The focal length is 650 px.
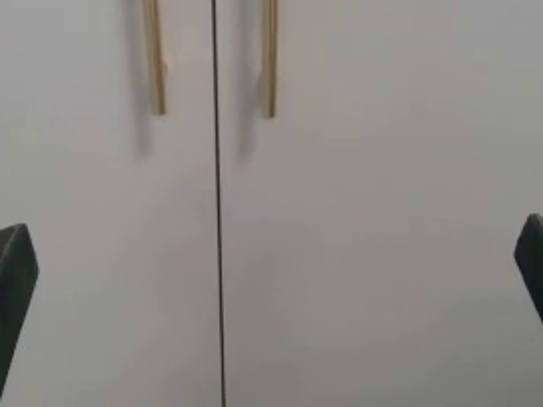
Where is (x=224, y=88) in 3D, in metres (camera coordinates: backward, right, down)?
(-0.503, -0.037, -0.086)

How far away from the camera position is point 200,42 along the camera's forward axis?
48.6 cm

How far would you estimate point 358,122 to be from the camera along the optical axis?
518 mm

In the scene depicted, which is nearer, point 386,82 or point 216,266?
point 386,82

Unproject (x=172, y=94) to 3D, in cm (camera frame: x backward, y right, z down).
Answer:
(-50.5, -7.7, -8.2)

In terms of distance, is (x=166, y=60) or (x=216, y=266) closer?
(x=166, y=60)

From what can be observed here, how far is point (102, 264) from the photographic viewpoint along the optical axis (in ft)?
1.897

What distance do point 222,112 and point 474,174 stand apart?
0.684 feet

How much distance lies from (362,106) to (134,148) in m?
0.182

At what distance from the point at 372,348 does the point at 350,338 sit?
0.083 ft

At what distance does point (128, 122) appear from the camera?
20.25 inches

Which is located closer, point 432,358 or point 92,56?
point 92,56

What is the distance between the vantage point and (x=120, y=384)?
2.132 feet

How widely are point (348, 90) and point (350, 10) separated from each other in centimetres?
5.8

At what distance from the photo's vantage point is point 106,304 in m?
0.599

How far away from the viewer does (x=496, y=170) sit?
0.539 metres

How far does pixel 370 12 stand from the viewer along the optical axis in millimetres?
478

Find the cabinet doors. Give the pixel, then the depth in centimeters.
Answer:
[394, 202], 55.2 centimeters
